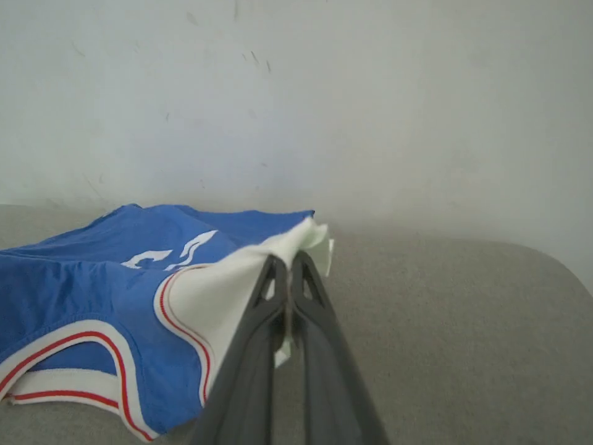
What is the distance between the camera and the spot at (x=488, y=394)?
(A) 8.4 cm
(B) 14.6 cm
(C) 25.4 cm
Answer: C
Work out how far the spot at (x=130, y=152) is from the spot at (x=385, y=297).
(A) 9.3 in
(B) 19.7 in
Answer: B
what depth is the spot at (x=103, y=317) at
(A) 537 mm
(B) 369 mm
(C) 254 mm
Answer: C
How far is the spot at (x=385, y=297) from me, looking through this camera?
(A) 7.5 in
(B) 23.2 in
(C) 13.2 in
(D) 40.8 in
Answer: C
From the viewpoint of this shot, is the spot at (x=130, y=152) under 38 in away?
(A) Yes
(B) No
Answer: A
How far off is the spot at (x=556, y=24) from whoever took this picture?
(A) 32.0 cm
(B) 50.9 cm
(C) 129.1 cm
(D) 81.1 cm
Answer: A
